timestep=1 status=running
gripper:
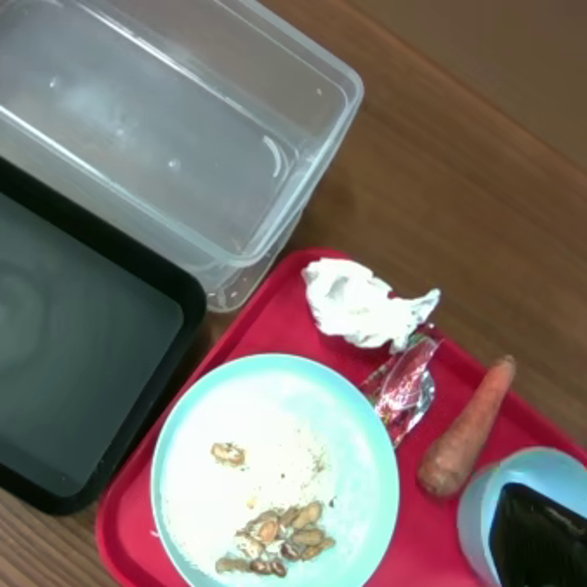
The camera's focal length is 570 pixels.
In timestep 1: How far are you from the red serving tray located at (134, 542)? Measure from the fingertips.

325 mm.

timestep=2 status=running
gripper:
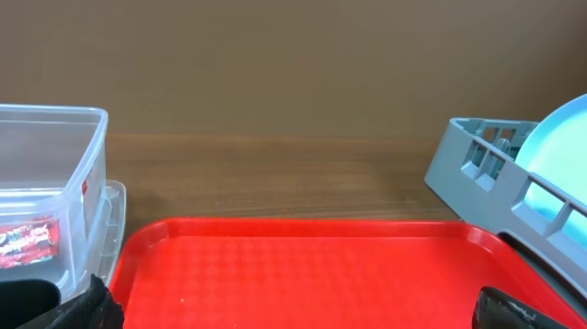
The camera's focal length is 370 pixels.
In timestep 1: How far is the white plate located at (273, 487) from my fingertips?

330 mm.

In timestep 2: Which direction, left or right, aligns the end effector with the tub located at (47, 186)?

Left.

